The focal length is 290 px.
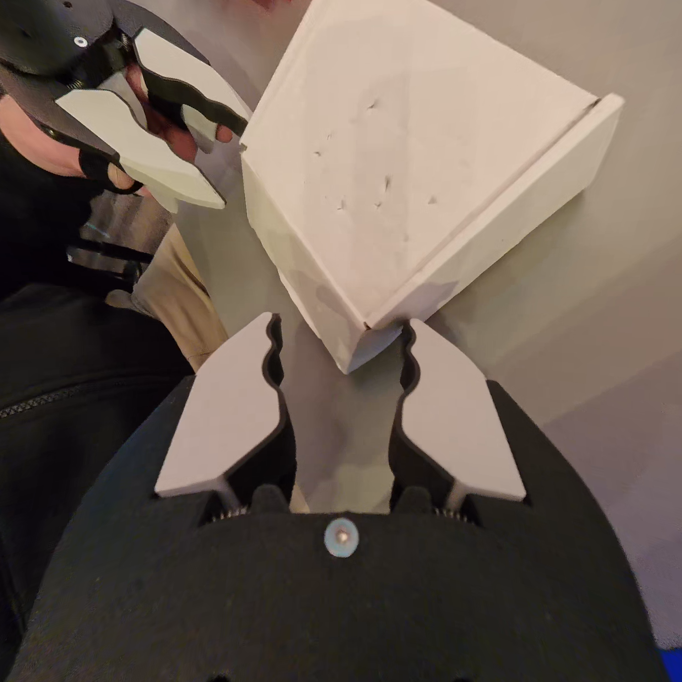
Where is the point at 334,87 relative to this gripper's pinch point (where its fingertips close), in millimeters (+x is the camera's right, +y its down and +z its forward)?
(-4, -118, 2)

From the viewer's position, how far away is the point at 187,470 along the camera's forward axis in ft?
0.21

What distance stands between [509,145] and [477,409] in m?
0.09

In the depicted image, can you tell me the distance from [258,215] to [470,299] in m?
0.15

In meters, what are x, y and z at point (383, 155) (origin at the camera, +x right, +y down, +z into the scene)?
(0.019, -0.084, 0.129)

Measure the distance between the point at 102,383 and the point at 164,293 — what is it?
155mm

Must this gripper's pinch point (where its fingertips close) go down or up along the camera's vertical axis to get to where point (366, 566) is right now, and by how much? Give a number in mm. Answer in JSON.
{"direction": "down", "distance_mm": 46}

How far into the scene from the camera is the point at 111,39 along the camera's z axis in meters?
0.17

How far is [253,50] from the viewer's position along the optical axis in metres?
0.26

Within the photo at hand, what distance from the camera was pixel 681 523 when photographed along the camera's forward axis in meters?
0.11

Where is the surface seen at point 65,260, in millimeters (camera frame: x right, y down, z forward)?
(-374, -110, 388)

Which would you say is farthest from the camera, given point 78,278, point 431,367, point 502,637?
point 78,278

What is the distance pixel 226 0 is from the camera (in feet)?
0.91

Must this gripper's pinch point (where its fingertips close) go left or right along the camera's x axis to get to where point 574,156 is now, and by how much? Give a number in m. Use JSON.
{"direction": "right", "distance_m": 0.078}

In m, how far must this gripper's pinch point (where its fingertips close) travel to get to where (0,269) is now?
0.39

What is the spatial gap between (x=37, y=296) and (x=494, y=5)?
411 mm

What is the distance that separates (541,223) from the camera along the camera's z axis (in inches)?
5.52

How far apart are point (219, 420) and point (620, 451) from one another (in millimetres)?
162

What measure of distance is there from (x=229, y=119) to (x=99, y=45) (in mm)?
76

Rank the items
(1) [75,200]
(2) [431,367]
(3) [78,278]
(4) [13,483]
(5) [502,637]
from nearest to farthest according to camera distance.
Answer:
(5) [502,637]
(2) [431,367]
(4) [13,483]
(1) [75,200]
(3) [78,278]

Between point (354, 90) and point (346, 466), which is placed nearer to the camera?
point (354, 90)

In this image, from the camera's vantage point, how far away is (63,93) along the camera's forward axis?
0.16m

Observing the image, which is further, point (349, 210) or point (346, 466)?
point (346, 466)

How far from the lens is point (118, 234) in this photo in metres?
2.08

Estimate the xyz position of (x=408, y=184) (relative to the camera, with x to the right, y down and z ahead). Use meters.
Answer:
(0.029, -0.067, 0.122)

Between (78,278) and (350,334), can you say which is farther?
(78,278)

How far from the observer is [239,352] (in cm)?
9.9
